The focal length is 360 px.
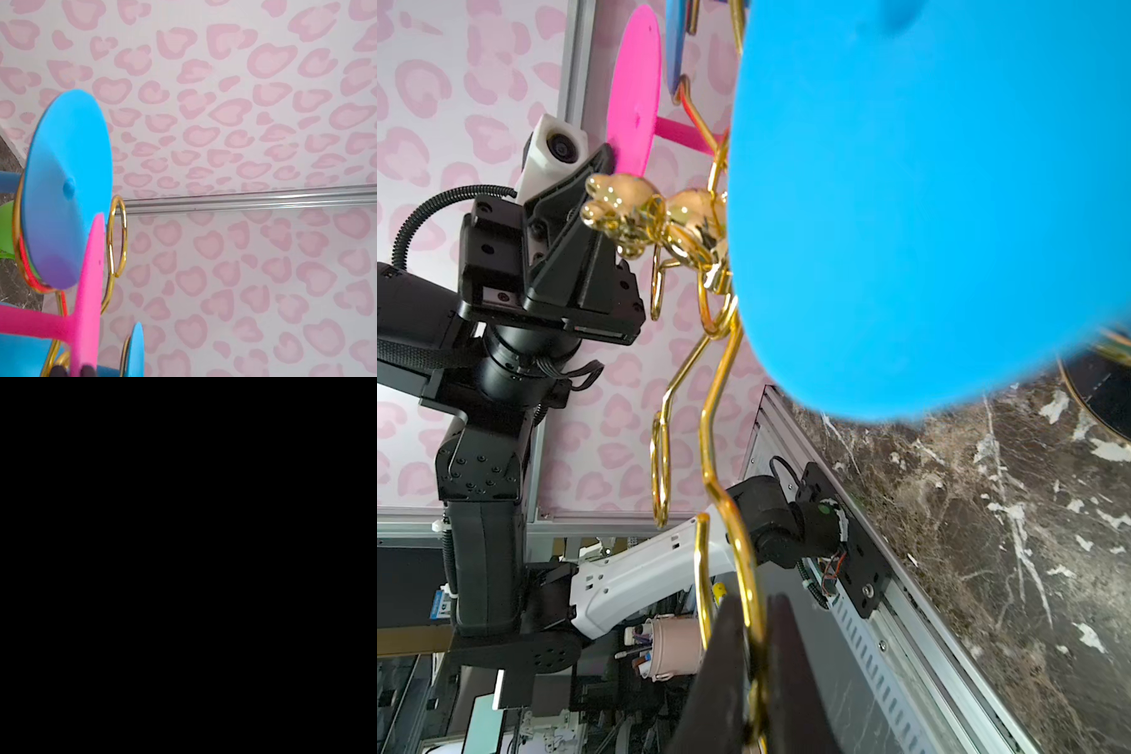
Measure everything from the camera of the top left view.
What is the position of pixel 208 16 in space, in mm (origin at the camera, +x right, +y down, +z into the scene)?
(24, -240, 566)

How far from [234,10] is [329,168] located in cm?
48.1

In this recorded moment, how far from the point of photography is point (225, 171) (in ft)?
2.989

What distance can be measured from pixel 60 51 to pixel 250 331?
0.693 m

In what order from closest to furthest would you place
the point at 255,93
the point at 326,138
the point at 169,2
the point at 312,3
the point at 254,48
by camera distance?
1. the point at 169,2
2. the point at 312,3
3. the point at 254,48
4. the point at 255,93
5. the point at 326,138

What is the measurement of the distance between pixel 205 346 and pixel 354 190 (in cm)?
48.7

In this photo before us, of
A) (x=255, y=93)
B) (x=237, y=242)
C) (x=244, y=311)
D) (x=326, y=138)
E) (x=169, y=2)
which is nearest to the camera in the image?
(x=169, y=2)

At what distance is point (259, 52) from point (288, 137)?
23.8 centimetres

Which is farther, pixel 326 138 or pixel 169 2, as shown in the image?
pixel 326 138

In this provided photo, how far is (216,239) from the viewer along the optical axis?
38.58 inches

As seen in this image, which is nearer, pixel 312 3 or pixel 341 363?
pixel 312 3

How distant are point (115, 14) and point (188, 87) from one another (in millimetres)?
197

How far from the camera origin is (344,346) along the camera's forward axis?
881 millimetres

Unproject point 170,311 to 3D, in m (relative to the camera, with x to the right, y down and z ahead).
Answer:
(-0.050, 0.279, 0.901)

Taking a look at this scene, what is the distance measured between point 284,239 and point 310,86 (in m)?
0.380

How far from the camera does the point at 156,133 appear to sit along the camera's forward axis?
0.771m

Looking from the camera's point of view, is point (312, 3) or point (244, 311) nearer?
point (312, 3)

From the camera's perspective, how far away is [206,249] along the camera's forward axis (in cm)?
96.8

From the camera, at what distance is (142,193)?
38.06 inches

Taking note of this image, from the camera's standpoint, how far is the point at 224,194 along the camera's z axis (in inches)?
39.32

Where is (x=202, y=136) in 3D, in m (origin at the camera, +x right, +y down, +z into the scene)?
(0.022, -0.103, 0.799)

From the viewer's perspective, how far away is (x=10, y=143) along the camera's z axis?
0.699 metres

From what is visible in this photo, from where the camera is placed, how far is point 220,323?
893 millimetres
